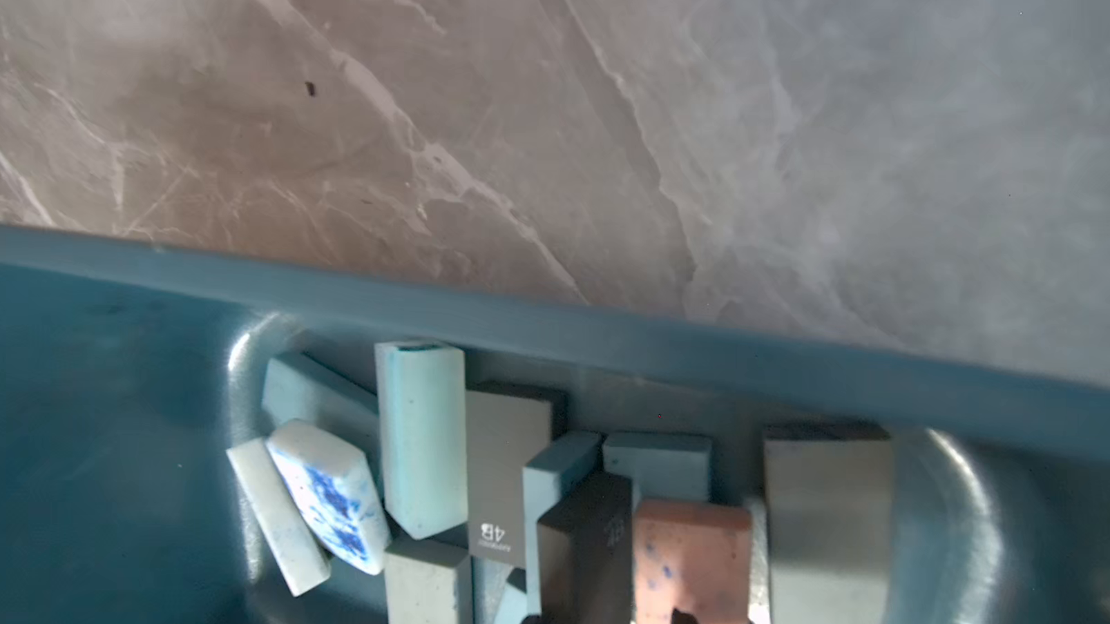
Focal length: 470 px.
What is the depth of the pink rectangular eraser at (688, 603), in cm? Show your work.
True size ≈ 2.4 cm
Opposite edges: (635, 603), (748, 603)
Apparent size = 748 - 635 = 113 px
Depth = focal length · true size / apparent size = 470 · 2.4 / 113 = 10.0 cm
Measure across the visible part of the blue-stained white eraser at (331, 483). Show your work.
True size ≈ 4.8 cm
Opposite edges: (300, 420), (377, 574)
Apparent size = √((377 - 300)² + (574 - 420)²) = 172 px
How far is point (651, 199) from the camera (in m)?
0.106
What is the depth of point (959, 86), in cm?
8.7
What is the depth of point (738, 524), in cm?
9.4
